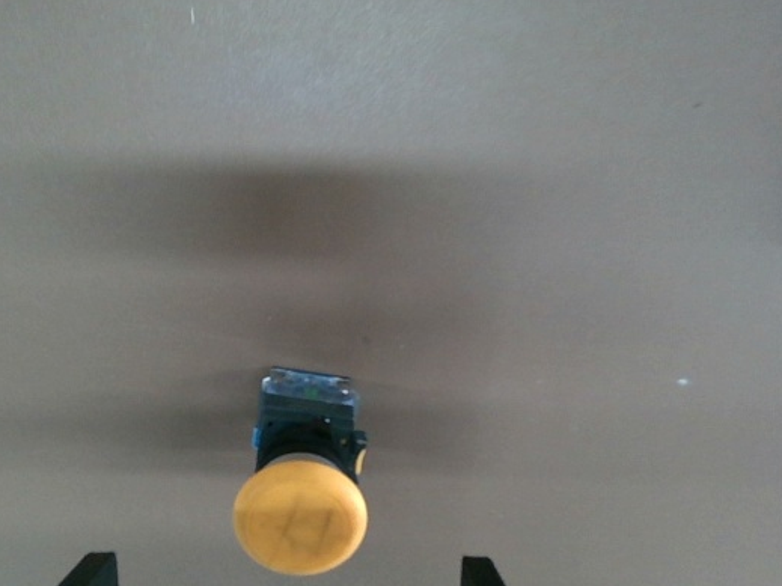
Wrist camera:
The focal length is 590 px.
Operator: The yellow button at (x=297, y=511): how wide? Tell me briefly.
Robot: Around 3.8 centimetres across.
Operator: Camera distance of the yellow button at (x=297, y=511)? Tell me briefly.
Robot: Maybe 16.4 centimetres.
